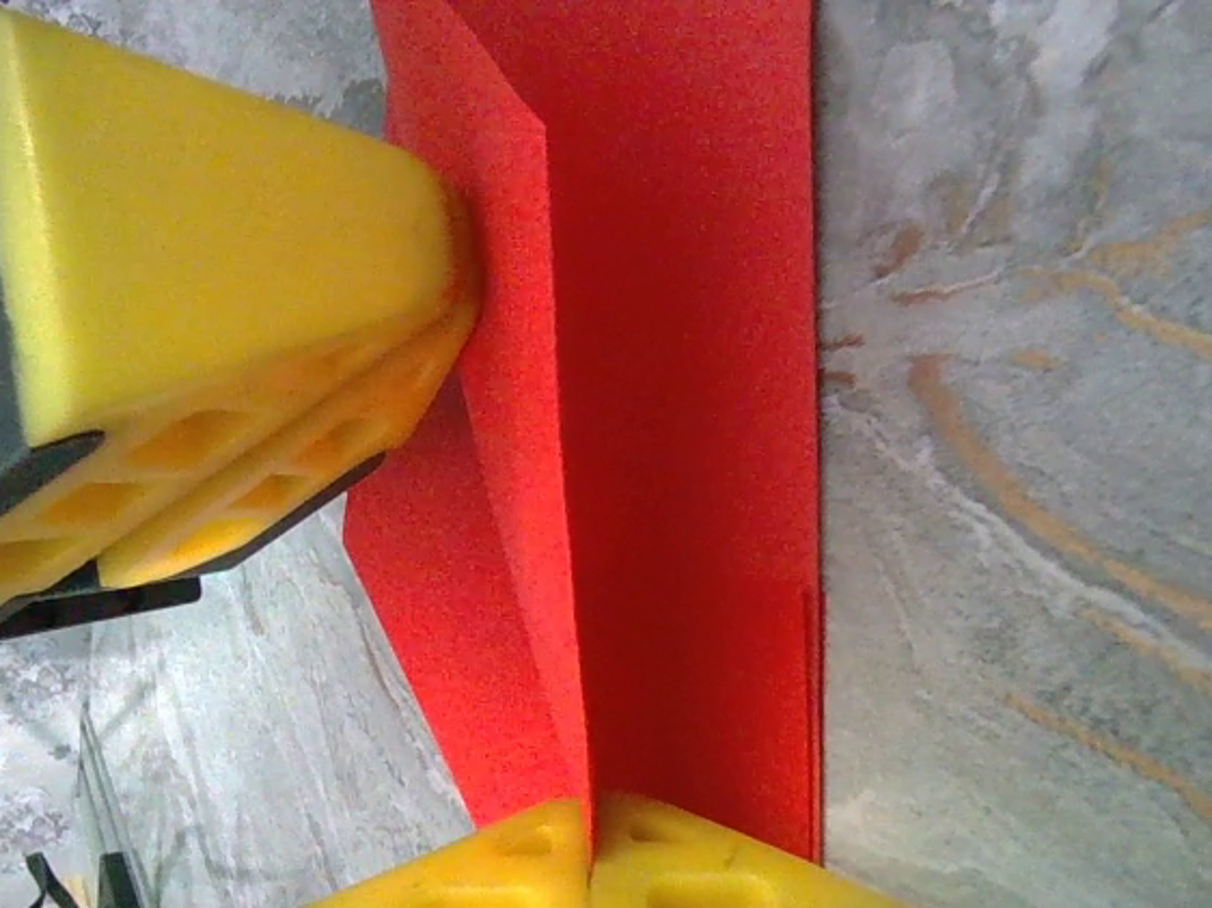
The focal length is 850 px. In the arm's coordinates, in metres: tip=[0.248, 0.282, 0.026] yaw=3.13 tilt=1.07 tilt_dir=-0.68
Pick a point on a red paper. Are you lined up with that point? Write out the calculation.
Red paper: pixel (635, 451)
Where the gripper would land if lowered vertically: (669, 823)
Error right in the picture ≈ 0.009 m (as if seen from straight overhead; perspective puts the point's pixel left of the landing spot)
Error up in the picture ≈ 0.042 m
Picture right, in the arm's axes = (cos(yaw), sin(yaw)) = (cos(3.13), sin(3.13)) = (-1.000, 0.012)
Picture up, in the arm's axes = (-sin(yaw), cos(yaw)) = (-0.012, -1.000)
Move = error right × picture right + error up × picture up = 0.009 × (-1.000, 0.012) + 0.042 × (-0.012, -1.000) = (-0.010, -0.042) m
Goal = tip + move = (0.248, 0.282) + (-0.010, -0.042) = (0.238, 0.240) m
Distance to move = √((-0.010)² + (-0.042)²) = 0.043 m
Lined up (within 0.02 m)? 0.043 ≥ 0.02, so no
